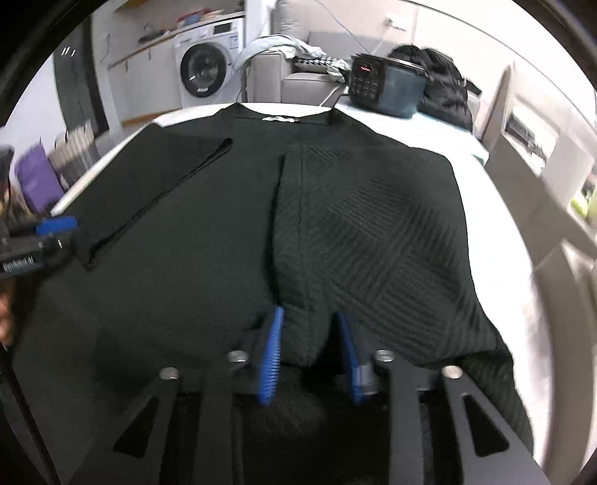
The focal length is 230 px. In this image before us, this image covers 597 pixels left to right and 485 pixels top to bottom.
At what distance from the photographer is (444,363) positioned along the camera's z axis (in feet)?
0.369

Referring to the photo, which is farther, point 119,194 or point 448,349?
point 119,194

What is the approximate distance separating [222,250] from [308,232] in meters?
0.068

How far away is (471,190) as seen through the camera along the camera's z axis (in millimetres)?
262

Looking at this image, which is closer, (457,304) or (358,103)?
(457,304)

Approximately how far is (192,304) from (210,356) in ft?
0.127

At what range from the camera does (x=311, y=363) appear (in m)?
0.116

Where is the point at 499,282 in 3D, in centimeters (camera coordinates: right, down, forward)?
(19.6, 2.7, 17.0)

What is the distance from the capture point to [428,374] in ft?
0.224

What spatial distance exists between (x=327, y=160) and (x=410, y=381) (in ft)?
0.767

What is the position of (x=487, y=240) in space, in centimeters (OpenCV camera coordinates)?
(21.1, -1.8, 20.4)

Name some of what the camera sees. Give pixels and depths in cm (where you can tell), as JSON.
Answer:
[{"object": "sleeve cuff", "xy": [88, 257]}, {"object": "sweater", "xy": [373, 224], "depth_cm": 17.8}]

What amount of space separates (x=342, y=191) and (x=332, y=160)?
2.41 inches

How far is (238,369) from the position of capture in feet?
0.243

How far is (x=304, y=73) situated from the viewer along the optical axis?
4.237 feet

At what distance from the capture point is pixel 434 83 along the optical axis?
0.757 meters

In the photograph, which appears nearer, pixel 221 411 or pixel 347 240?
pixel 221 411

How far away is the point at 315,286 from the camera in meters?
0.143
